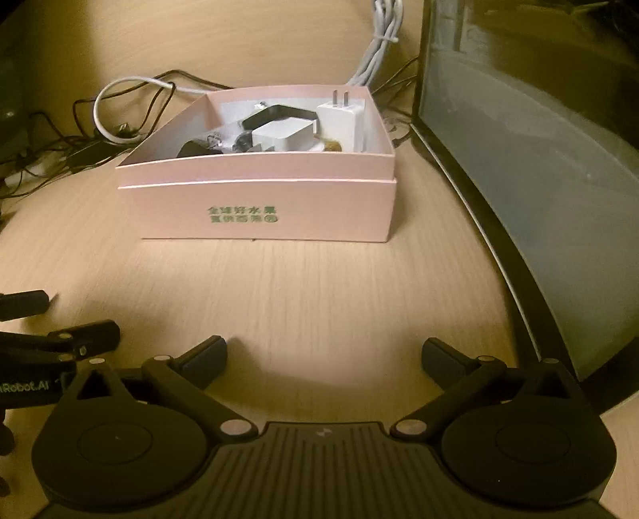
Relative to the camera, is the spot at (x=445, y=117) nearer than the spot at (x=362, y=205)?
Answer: no
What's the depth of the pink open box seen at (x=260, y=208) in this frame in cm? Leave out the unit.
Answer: 18.9
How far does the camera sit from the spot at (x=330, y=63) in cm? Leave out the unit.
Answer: 34.1
